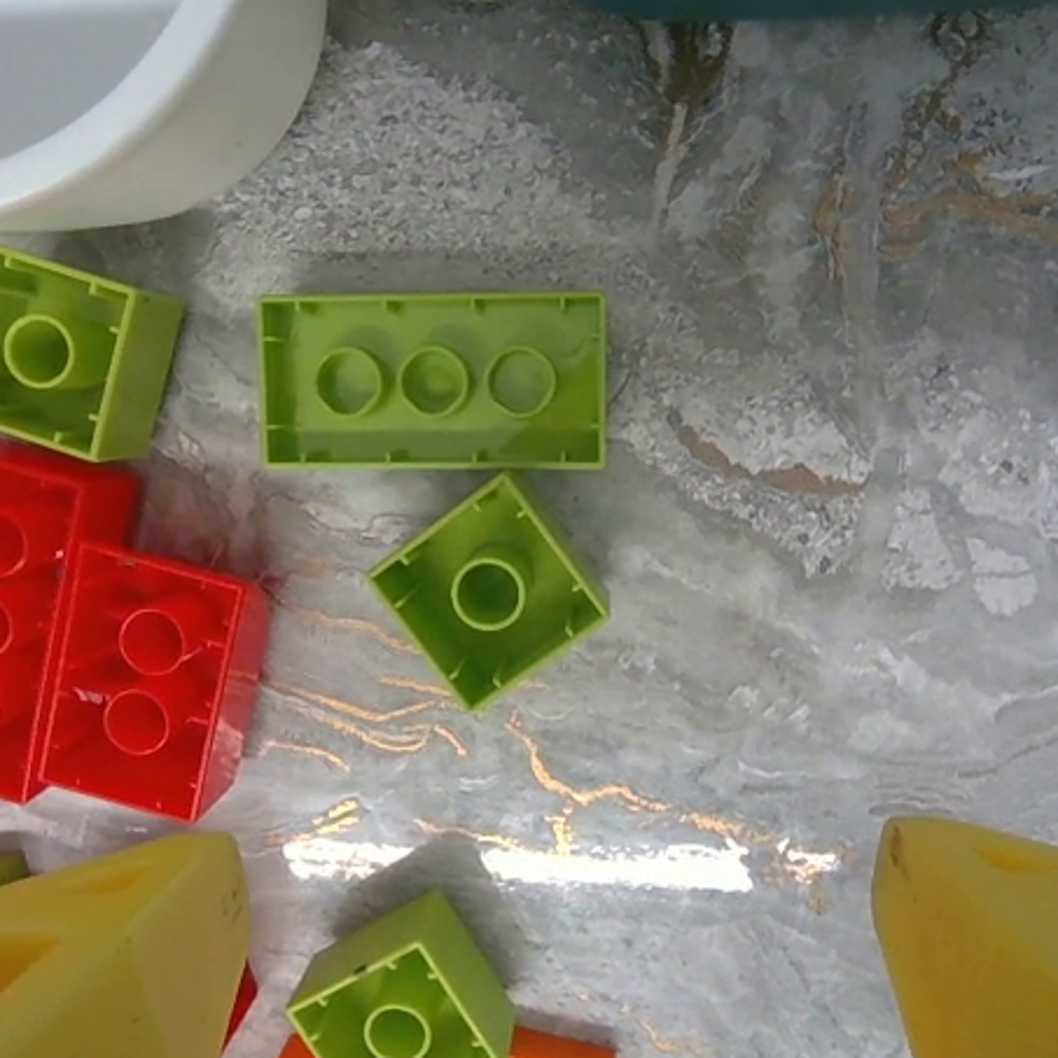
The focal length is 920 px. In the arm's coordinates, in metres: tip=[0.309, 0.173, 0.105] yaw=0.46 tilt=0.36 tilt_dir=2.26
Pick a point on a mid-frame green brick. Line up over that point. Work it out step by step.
Mid-frame green brick: pixel (489, 589)
Going straight down, the gripper lands at: (595, 659)
Error right in the image: about -0.019 m
Error up in the image: about 0.017 m
Image right, in the arm's axes = (cos(yaw), sin(yaw)) = (cos(0.46), sin(0.46)) = (0.896, 0.444)
Image up, in the arm's axes = (-sin(yaw), cos(yaw)) = (-0.444, 0.896)
Move = error right * image right + error up * image up = -0.019 * (0.896, 0.444) + 0.017 * (-0.444, 0.896) = (-0.025, 0.007) m
New position = tip + move = (0.309, 0.173) + (-0.025, 0.007) = (0.284, 0.180) m
Distance to move = sqrt((-0.025)^2 + 0.007^2) = 0.026 m
Lined up before the move (within 0.02 m)? 0.026 >= 0.02, so no
